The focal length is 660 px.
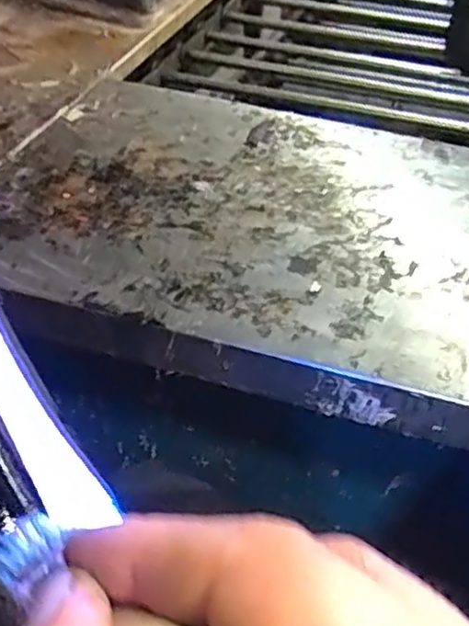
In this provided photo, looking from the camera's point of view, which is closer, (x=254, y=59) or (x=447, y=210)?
(x=447, y=210)

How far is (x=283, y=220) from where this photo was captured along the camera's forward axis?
51.2 centimetres

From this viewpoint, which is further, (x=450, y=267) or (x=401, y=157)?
(x=401, y=157)

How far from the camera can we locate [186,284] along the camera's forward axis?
1.501 ft

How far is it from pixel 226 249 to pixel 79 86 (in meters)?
0.30

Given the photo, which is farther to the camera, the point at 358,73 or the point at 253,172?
the point at 358,73

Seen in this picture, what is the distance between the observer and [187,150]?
590 mm

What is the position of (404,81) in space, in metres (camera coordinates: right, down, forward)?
(0.203, -0.267, 0.840)

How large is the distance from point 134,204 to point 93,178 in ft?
0.18

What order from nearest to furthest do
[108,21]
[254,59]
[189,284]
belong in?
[189,284]
[108,21]
[254,59]

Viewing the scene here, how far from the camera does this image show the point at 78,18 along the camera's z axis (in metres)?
0.81

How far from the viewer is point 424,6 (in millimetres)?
921

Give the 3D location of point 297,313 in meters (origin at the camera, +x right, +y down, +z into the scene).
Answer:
(0.041, 0.003, 0.432)

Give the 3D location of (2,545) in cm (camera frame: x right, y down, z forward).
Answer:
(-6.0, 6.1, 16.8)

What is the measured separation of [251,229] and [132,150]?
14.7cm

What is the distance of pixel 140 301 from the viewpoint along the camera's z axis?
44.3 centimetres

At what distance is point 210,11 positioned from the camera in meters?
0.97

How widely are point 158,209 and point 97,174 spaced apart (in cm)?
7.5

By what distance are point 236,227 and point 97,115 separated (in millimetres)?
222

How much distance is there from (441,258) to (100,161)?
285 mm

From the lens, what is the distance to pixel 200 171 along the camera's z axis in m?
0.56

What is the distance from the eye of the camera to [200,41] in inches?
36.75

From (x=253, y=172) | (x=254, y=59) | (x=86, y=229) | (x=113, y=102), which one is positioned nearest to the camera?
(x=86, y=229)
